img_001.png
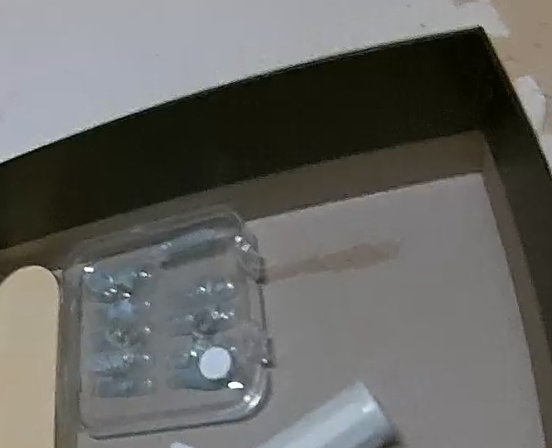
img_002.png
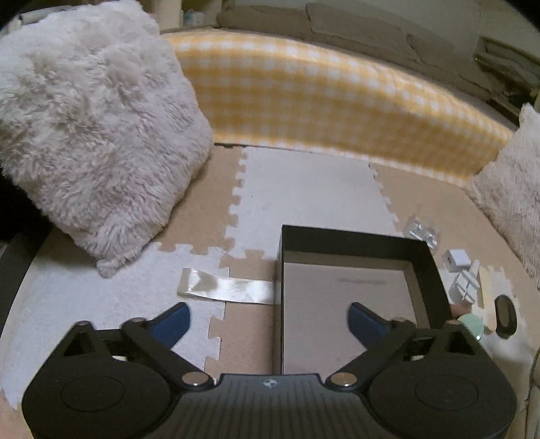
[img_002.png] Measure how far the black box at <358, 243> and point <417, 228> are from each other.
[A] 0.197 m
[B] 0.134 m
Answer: A
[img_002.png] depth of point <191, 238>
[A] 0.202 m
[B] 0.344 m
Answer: B
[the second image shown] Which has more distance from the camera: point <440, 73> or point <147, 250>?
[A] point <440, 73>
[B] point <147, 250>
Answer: A
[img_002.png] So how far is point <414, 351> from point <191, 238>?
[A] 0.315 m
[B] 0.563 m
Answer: A
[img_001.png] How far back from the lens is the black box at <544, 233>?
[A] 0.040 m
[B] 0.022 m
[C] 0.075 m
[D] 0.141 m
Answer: D
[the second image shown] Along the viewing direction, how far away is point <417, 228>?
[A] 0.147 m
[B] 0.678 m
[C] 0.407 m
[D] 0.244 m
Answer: C
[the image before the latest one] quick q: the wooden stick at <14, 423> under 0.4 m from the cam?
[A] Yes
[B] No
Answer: A
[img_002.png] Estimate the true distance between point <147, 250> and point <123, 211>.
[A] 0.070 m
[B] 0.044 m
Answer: A
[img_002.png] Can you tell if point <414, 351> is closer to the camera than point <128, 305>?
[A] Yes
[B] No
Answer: A
